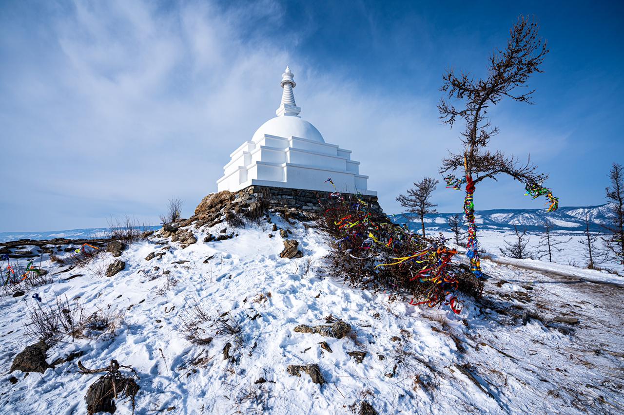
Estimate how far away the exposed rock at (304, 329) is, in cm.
389.1
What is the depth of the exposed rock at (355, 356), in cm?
344.3
